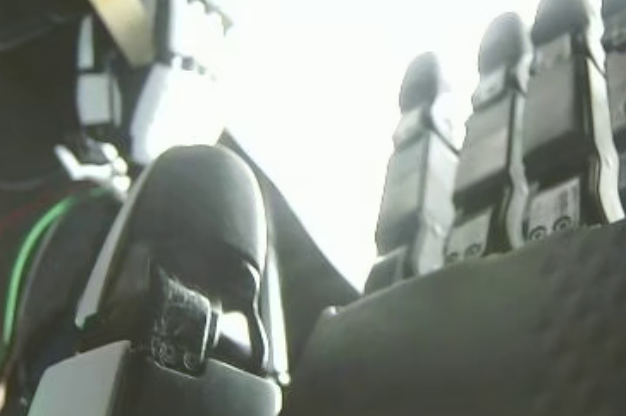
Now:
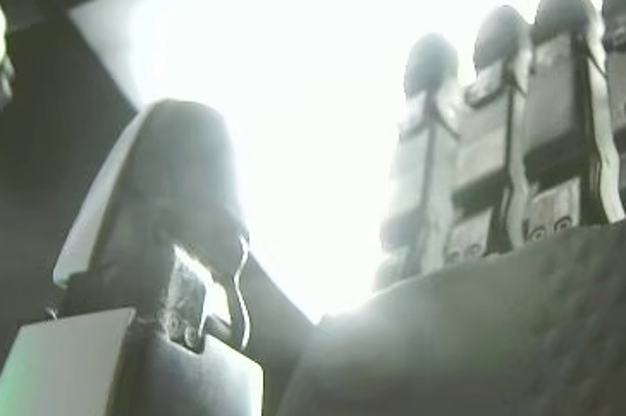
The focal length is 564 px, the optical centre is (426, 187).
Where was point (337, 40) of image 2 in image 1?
[386, 18]
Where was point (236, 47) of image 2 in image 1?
[286, 28]
